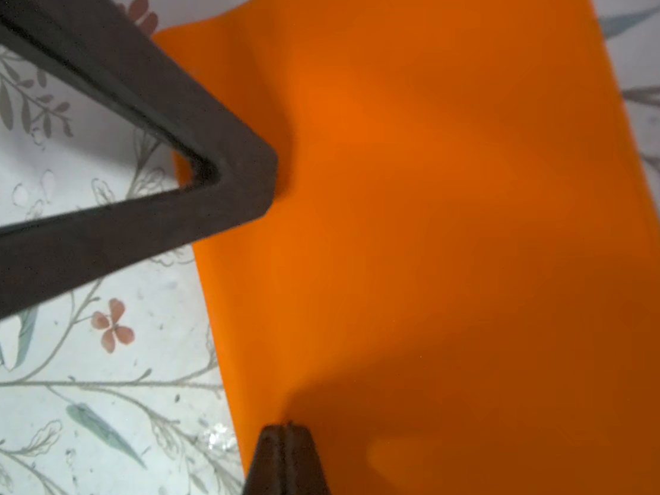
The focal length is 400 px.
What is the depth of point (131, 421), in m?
0.113
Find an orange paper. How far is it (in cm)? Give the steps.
Location: (446, 307)
Opposite edges: (219, 353), (657, 221)
Apparent size = sqrt((657 - 219)^2 + (353 - 221)^2) = 457 px
Physical size ≈ 9.8 cm
Distance = focal length * physical size / apparent size = 400 * 9.8 / 457 = 8.6 cm
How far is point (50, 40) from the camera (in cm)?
6.3
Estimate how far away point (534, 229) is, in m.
0.082
